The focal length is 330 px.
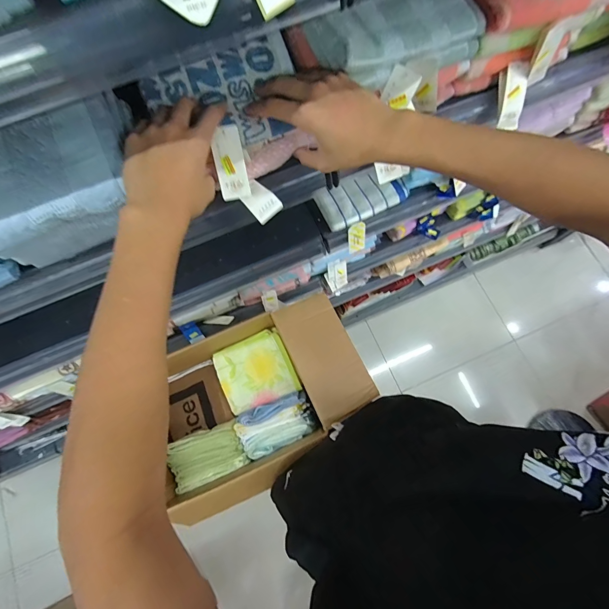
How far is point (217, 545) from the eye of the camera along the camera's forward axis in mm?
1444

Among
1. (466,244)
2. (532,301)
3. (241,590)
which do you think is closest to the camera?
(466,244)

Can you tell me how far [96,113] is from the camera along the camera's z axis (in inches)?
13.95

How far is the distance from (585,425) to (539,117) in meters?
1.383

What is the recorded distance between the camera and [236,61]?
0.404 m

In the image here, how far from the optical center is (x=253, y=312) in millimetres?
887

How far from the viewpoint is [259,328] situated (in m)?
0.841

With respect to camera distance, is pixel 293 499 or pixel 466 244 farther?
pixel 466 244

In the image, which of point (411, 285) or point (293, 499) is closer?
point (293, 499)

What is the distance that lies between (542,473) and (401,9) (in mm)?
503

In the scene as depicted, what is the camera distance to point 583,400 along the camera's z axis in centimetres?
142.7

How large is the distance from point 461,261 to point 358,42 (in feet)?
4.296

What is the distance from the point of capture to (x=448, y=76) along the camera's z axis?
0.436m

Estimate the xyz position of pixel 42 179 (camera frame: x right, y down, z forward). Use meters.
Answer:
(-0.268, -0.128, 0.335)

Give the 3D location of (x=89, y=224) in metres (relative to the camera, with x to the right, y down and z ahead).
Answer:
(-0.243, -0.090, 0.369)

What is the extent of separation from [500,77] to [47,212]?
59.5 centimetres

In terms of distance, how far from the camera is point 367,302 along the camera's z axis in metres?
1.447

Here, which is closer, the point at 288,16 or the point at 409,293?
the point at 288,16

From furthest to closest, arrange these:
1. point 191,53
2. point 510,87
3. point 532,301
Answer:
point 532,301 > point 510,87 > point 191,53

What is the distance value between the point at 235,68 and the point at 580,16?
44.5cm

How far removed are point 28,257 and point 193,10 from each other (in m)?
0.341

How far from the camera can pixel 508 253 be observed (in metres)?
1.610

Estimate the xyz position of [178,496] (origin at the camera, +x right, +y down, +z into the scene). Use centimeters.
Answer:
(-30.3, 46.3, 78.8)
